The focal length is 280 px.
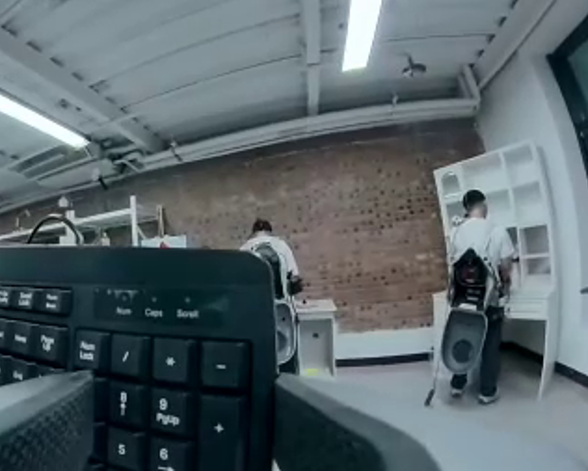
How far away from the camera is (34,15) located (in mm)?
1016

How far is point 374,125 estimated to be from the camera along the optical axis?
326.2 centimetres

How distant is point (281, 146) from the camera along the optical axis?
3.313 meters

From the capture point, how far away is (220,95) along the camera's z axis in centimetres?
268.6

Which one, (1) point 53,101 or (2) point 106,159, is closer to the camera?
(1) point 53,101

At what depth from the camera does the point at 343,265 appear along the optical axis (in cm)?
320.0

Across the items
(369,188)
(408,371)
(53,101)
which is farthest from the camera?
(369,188)

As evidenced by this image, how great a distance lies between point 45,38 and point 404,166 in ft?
11.791

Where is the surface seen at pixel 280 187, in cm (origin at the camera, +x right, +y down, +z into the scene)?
(-14.6, -55.2, 327.2)

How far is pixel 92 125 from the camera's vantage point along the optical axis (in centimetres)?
244.8

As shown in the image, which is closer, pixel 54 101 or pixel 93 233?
pixel 54 101

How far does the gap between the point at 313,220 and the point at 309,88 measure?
136.7 centimetres

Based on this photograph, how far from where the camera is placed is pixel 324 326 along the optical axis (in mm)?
3008

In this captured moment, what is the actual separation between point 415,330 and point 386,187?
1.566 m

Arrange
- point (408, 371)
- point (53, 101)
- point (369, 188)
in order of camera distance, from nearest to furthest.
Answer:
point (53, 101) → point (408, 371) → point (369, 188)

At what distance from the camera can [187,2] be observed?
1.484m

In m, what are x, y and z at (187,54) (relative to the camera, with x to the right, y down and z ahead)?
(-0.766, -1.501, 1.970)

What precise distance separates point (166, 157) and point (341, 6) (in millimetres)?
2306

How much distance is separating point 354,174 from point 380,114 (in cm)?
68.9

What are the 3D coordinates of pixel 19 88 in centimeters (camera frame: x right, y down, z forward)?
(-221.2, -135.7, 148.0)

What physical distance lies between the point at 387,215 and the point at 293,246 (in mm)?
1093

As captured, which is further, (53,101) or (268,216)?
(268,216)

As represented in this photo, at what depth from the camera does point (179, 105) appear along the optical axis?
2.649 metres
